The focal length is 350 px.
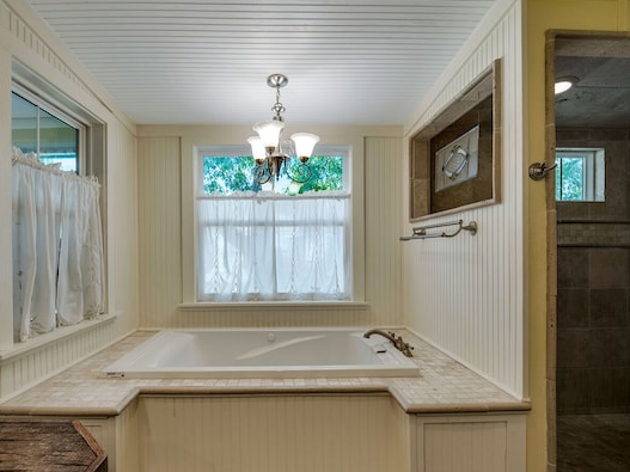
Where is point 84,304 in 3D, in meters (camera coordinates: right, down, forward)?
(-1.40, 0.41, 1.99)

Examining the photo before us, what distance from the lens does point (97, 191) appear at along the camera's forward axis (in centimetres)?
215

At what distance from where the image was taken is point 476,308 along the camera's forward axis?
182 centimetres

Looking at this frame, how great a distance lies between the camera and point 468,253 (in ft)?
6.29

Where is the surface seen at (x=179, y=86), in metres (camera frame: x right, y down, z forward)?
(-0.87, -0.95, 2.21)

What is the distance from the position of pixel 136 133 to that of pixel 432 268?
2501mm

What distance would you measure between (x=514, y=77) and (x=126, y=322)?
2800mm

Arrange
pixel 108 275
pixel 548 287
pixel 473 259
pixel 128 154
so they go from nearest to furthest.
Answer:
pixel 548 287 < pixel 473 259 < pixel 108 275 < pixel 128 154

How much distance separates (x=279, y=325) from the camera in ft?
9.26

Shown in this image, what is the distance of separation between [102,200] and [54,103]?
2.02ft

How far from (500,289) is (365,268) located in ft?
4.52

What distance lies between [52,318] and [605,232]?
3.79 meters

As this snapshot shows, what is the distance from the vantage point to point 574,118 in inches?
110

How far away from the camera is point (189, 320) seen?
2.77 metres

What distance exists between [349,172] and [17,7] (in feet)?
7.30

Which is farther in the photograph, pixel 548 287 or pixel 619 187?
pixel 619 187

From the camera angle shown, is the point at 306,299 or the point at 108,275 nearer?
the point at 108,275

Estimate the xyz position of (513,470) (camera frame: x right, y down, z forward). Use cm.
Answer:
(81, 96, 144)

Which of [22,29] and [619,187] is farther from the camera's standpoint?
[619,187]

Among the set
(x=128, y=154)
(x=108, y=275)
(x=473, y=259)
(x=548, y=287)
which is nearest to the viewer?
(x=548, y=287)

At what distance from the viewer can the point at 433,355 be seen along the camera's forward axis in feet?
7.05

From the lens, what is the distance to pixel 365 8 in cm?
163

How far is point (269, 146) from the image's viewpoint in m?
1.87
